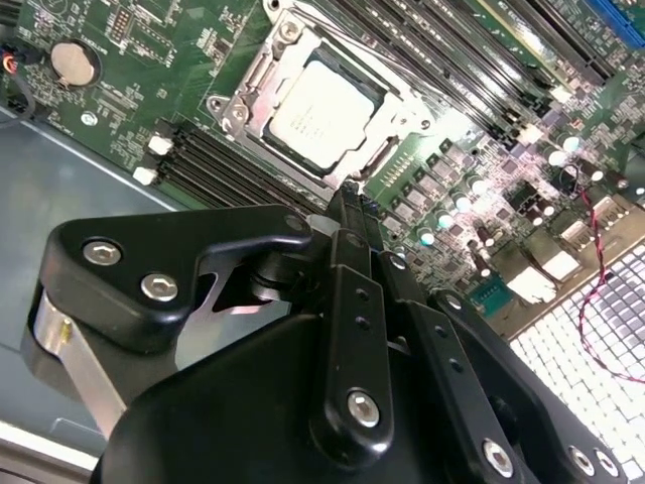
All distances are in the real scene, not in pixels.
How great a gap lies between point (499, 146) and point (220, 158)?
0.151 metres

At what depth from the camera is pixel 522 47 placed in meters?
0.186

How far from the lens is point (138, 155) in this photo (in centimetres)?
22.2

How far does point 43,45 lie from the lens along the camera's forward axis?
0.637ft

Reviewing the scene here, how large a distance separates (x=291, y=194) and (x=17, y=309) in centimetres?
23.6

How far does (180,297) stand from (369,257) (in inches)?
2.30

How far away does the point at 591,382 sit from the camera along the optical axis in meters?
0.184

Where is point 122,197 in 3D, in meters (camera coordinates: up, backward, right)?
(0.024, -0.218, -0.109)

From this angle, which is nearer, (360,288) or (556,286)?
(360,288)

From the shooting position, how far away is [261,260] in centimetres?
10.5

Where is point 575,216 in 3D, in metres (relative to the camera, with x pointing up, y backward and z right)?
(0.013, -0.221, 0.142)

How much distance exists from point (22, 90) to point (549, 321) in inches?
11.62

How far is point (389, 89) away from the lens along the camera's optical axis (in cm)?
19.6

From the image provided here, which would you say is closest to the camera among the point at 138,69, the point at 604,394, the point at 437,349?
the point at 437,349

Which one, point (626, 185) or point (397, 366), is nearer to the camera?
point (397, 366)

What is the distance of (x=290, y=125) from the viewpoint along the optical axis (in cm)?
20.3

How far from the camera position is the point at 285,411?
64mm

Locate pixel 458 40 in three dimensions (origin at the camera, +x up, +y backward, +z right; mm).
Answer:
(93, -185, 64)

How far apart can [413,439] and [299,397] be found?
2.1 centimetres

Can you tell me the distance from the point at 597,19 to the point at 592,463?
0.194m

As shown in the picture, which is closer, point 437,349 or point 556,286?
point 437,349

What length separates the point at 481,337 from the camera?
10.4cm

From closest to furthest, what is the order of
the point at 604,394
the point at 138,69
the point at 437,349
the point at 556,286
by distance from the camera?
the point at 437,349 → the point at 604,394 → the point at 138,69 → the point at 556,286
